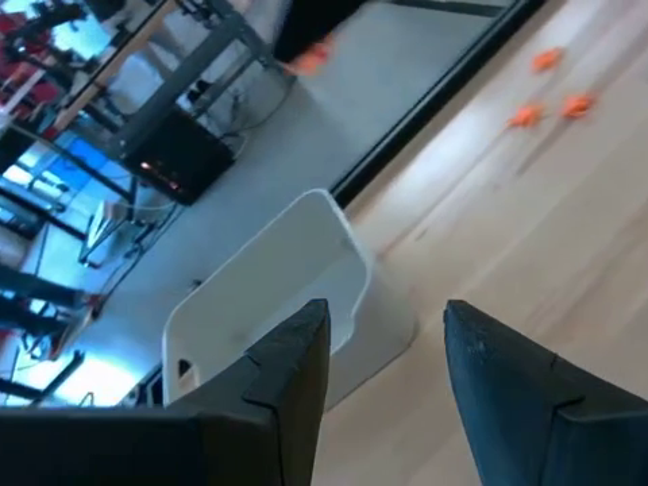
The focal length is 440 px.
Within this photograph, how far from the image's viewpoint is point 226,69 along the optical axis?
126.41 inches

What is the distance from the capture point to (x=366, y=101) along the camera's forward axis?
7.606 ft

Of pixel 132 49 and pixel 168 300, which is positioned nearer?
pixel 168 300

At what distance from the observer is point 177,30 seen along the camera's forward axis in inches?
133.27

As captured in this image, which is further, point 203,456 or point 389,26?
point 389,26

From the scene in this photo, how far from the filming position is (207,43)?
2.863 metres

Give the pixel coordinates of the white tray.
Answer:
(269, 317)

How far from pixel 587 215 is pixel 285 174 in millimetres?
2202

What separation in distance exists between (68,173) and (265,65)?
6.433ft

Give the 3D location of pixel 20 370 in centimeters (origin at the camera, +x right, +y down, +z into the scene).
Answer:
(-215.1, 90.9, 321.4)

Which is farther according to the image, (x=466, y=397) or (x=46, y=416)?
(x=466, y=397)

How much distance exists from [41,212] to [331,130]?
2.764 metres

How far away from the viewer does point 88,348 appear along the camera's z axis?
2.787 metres

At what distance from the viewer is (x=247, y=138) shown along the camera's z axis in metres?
3.042

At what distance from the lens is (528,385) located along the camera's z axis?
2.54 inches

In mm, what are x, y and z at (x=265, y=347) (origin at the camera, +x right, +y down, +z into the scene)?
(-10, 18, 78)

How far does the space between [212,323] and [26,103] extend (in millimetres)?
3376

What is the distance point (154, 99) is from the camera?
2788 millimetres
